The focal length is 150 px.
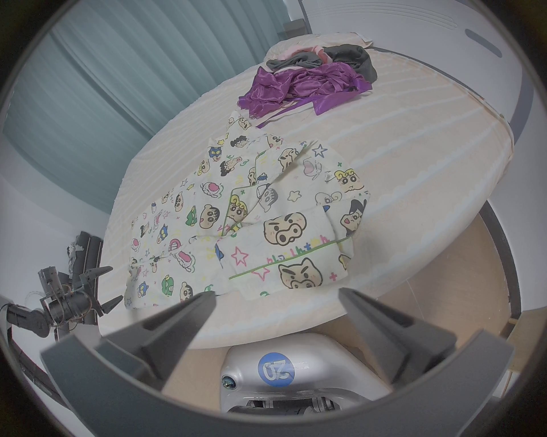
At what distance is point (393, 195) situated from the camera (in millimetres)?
176

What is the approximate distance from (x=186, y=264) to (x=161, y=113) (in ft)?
5.450

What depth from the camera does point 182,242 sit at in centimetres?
27.8

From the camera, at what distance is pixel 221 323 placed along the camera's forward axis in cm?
18.8

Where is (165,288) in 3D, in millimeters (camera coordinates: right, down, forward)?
(-220, 143, 245)

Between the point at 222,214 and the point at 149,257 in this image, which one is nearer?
the point at 222,214

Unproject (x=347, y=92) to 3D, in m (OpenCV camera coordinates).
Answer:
(0.175, -0.295, 0.257)

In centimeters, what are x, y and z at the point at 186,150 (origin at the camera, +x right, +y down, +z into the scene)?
(-31.7, -25.0, 46.7)

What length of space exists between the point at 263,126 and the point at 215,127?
227 millimetres

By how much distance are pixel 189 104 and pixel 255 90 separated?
50.85 inches

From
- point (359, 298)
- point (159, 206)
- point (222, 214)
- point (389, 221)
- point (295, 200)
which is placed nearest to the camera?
point (359, 298)

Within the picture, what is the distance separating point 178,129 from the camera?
0.668 metres

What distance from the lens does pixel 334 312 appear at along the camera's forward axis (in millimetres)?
152

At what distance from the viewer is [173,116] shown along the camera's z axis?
112.2 centimetres

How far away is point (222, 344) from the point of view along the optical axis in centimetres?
19.1

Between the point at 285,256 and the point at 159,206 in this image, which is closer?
the point at 285,256

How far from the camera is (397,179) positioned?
18.0 cm

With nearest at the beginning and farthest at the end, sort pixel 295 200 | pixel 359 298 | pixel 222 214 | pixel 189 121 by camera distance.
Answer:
pixel 359 298, pixel 295 200, pixel 222 214, pixel 189 121

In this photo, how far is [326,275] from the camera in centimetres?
15.6

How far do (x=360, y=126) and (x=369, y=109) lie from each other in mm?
76

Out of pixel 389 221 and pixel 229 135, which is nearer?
pixel 389 221

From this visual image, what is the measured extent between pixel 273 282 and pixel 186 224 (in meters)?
0.234

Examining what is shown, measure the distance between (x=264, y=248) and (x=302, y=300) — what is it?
0.081 metres
